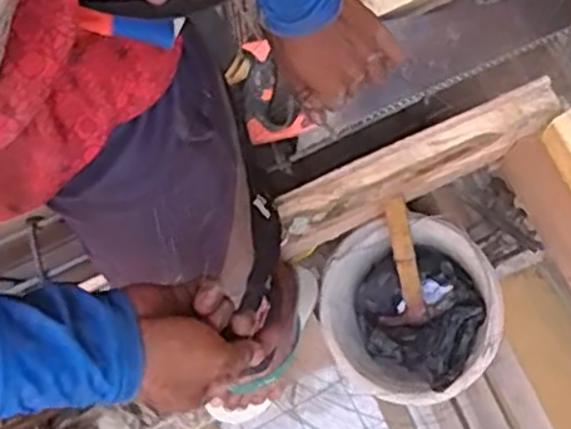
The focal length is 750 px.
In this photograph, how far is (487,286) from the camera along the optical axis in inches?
41.47

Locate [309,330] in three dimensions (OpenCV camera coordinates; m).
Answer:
(0.045, 0.186, 1.273)

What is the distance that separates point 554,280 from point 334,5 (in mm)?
885

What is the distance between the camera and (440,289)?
1110mm

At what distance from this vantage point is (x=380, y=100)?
80.7 cm

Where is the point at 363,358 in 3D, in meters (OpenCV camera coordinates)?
(0.117, 0.203, 1.109)

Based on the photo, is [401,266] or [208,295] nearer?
[208,295]

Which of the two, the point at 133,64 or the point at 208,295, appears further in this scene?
the point at 208,295

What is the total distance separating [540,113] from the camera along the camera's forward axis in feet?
2.610

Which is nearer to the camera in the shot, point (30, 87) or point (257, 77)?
point (30, 87)

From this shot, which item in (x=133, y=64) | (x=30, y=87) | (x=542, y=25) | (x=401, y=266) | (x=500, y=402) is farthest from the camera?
(x=500, y=402)

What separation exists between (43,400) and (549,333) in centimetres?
127.2

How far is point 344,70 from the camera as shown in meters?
0.637

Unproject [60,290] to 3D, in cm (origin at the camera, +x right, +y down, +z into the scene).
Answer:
(-13.4, 4.3, 48.3)

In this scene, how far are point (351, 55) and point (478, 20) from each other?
0.850 feet

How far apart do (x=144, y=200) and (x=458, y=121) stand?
0.392 metres

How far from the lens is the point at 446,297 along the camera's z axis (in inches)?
43.53

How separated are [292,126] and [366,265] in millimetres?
379

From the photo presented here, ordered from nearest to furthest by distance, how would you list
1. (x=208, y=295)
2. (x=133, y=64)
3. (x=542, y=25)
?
(x=133, y=64)
(x=208, y=295)
(x=542, y=25)

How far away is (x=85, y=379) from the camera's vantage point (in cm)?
46.5

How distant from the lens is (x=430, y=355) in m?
1.057

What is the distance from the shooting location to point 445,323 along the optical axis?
1.057m

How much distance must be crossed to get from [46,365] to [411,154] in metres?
0.466
